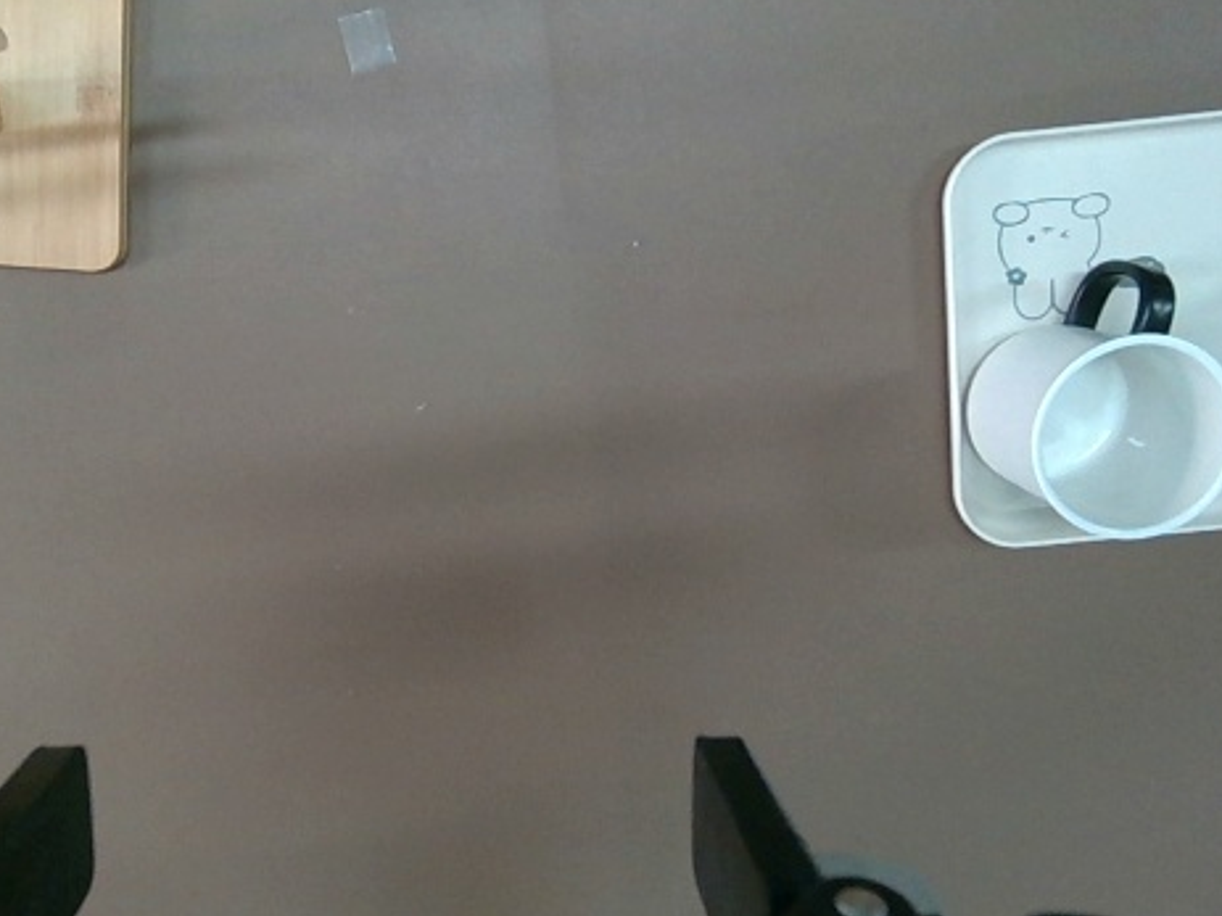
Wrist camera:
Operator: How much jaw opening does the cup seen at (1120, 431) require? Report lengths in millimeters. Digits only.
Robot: 96
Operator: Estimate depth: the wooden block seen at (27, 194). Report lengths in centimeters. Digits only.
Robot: 53.9
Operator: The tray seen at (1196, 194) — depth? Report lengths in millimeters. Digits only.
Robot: 524
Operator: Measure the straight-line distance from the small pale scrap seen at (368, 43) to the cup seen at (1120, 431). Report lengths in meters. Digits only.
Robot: 0.450
